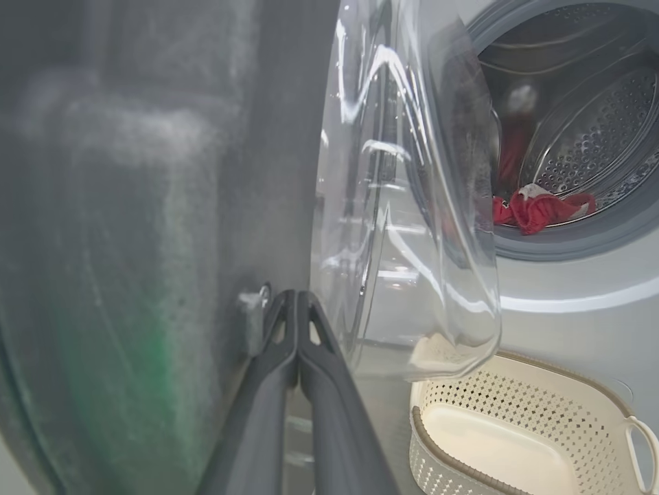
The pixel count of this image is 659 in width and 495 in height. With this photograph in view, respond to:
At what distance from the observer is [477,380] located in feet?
1.97

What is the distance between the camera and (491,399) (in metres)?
0.60

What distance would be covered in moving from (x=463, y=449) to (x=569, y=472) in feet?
0.47

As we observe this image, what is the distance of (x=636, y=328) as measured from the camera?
48.4cm

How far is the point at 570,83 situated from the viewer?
625 millimetres

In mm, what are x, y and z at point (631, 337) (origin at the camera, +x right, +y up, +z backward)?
(425, -126, -494)

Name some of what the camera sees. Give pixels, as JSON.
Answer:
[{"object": "small metal latch", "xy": [254, 302]}]

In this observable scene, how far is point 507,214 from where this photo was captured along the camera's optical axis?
53.6 cm

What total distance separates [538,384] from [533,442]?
9.2 cm

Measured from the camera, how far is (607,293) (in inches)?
19.18

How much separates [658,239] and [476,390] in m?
0.34

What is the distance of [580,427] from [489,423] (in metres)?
0.15

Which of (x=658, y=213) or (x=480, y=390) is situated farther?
(x=480, y=390)

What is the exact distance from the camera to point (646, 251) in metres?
0.45

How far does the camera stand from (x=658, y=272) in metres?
0.46

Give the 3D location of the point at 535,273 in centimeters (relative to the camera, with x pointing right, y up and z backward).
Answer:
(29.8, -3.9, -51.4)
